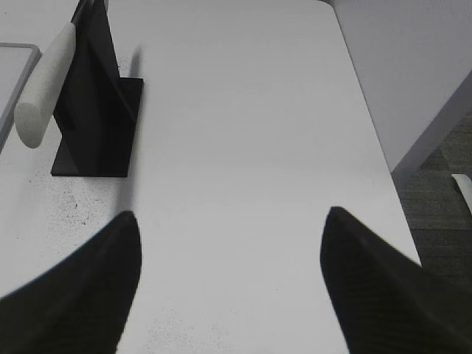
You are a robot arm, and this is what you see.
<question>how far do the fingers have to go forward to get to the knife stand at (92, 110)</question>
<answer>26.0 cm.</answer>
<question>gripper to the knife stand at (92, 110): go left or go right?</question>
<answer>Left.</answer>
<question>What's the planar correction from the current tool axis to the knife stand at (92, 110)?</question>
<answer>Left 13.8 cm and down 3.1 cm.</answer>
